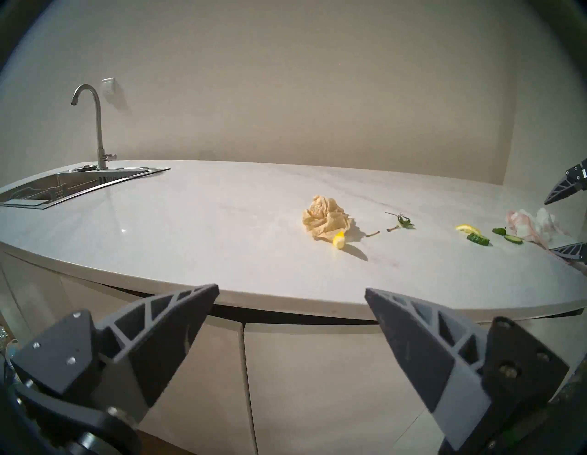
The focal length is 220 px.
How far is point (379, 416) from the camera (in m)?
0.170
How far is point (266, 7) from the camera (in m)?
0.827
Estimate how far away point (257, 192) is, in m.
0.450
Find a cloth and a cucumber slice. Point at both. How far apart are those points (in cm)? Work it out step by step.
Cloth: at (325, 218), depth ≈ 26.5 cm
Cucumber slice: at (477, 239), depth ≈ 26.6 cm
Gap in the image plane ≈ 20.9 cm
Depth gap = 26.6 - 26.5 = 0.1 cm
Straight-line distance = √(gap in the image plane² + depth gap²) = √(20.9² + 0.1²) = 20.9 cm
